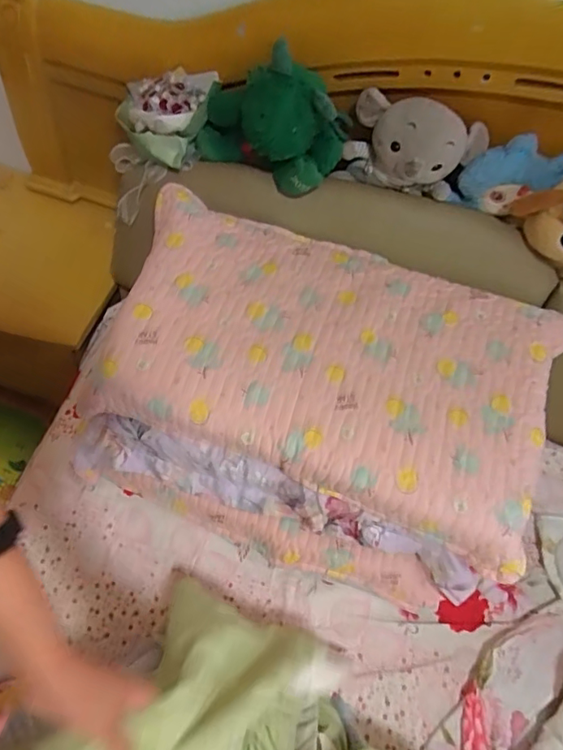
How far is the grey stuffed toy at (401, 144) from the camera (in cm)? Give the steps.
Endpoints: (354, 113), (489, 144)
Real span ≈ 21.7 cm
Span in pixels = sqrt((489 - 354)^2 + (144 - 113)^2) = 139 px
Focal length ≈ 520 px
Distance = focal length * real span / span in pixels = 520 * 21.7 / 139 = 81.2 cm
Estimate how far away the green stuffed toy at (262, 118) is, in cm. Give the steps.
Endpoints: (202, 160), (302, 65)
Real span ≈ 22.2 cm
Span in pixels = sqrt((302 - 202)^2 + (160 - 65)^2) = 138 px
Distance = focal length * real span / span in pixels = 520 * 22.2 / 138 = 83.7 cm
